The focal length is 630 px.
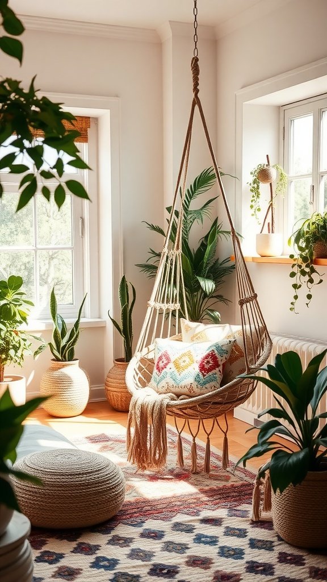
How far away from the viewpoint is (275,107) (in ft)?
14.4

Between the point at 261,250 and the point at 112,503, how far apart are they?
2104 millimetres

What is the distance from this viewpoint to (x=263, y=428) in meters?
2.49

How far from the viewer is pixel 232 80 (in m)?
4.55

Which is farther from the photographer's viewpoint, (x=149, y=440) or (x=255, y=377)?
(x=149, y=440)

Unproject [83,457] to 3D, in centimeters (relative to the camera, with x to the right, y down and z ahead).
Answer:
(-35, 74, 280)

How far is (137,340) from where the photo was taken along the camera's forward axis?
493 cm

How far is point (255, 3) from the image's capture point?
414cm

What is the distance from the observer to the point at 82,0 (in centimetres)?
409

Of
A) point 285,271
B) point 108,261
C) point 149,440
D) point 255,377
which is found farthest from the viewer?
point 108,261

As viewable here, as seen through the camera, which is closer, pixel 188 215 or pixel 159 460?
pixel 159 460

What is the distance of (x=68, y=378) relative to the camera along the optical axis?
445 cm

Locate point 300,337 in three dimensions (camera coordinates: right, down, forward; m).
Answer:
(0.85, 0.29, 3.90)

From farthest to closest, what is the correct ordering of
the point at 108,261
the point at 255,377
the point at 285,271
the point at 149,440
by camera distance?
the point at 108,261, the point at 285,271, the point at 149,440, the point at 255,377

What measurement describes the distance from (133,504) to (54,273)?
8.04 ft

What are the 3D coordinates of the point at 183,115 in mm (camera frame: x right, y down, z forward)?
(147, -1318, 4738)

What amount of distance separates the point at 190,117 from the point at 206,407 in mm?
1591

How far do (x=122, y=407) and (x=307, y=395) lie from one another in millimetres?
2360

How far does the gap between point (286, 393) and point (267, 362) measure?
1645 mm

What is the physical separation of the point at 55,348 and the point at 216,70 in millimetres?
2398

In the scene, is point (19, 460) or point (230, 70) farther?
point (230, 70)

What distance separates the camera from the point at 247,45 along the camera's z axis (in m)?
4.35

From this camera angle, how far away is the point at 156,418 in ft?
10.2
